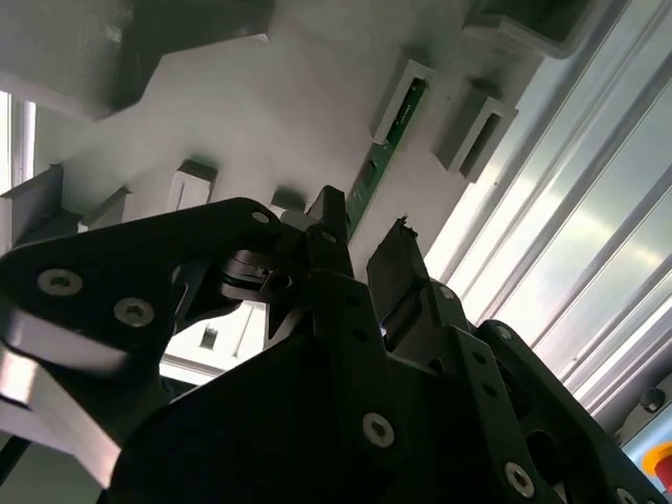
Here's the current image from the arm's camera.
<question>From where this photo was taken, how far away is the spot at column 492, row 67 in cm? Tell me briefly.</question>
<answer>Somewhere near 18.3 cm.</answer>
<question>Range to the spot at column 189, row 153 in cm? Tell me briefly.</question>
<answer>The depth is 20.3 cm.</answer>
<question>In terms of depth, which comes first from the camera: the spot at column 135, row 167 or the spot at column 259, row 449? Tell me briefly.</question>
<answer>The spot at column 259, row 449 is in front.</answer>
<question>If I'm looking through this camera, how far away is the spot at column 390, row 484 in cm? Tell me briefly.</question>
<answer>Somewhere near 6.0 cm.</answer>
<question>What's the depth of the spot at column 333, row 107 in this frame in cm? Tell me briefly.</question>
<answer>It's 19.2 cm away.</answer>
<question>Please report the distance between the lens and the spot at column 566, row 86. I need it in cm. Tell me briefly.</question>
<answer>Estimated at 19.5 cm.</answer>
